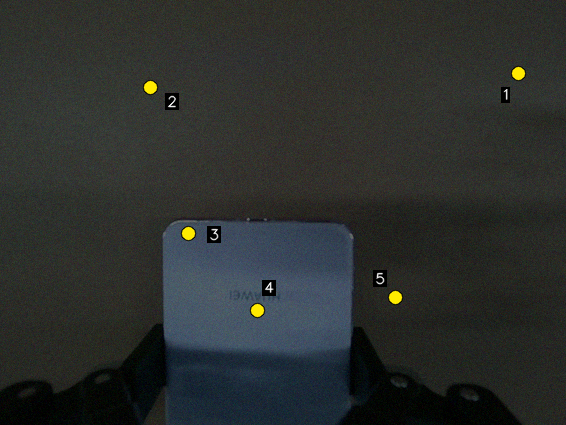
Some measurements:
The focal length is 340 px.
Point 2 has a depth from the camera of 150mm.
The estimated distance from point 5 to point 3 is 102mm.
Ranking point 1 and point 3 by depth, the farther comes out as point 1.
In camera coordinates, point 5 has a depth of 165mm.
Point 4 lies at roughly 131mm from the camera.
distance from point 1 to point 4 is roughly 156mm
